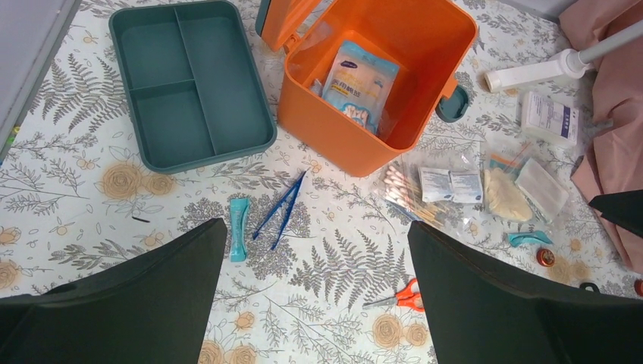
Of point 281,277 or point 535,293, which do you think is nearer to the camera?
point 535,293

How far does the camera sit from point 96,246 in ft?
1.151

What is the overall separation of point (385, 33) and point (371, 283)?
352 millimetres

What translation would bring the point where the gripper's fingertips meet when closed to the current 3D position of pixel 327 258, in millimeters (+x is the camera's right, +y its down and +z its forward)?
(7, 72, 257)

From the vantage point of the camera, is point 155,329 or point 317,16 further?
point 317,16

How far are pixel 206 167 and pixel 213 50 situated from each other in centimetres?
16.4

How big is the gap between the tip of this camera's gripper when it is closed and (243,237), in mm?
255

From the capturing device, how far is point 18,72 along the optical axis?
0.379 m

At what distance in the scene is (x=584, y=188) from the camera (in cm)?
52.4

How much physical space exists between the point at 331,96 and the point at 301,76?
4.7 cm

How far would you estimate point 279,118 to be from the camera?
41.4 cm

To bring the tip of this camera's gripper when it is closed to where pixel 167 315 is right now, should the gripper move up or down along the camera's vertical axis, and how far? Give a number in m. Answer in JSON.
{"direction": "down", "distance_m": 0.019}

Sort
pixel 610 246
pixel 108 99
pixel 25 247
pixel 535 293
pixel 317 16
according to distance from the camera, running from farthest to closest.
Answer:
pixel 610 246 > pixel 317 16 > pixel 108 99 > pixel 25 247 > pixel 535 293

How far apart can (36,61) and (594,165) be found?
813mm

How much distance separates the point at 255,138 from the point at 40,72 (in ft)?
0.856

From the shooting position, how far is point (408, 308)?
416 mm

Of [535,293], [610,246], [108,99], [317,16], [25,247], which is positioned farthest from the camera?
[610,246]

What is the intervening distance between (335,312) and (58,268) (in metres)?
0.306

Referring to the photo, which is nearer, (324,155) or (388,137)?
(324,155)

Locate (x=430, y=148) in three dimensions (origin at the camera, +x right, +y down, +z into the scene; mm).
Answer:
(158, -55, 481)

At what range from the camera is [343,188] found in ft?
1.423

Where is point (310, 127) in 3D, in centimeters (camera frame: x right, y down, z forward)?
(-1.5, -6.7, 38.0)

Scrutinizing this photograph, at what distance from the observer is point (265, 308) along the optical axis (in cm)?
37.6

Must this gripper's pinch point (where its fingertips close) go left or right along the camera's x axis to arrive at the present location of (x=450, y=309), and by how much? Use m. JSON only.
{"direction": "right", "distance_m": 0.042}

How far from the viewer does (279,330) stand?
37.4cm

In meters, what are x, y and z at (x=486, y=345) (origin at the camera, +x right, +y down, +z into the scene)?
(0.041, 0.040, 0.081)

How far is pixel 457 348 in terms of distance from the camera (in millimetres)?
98
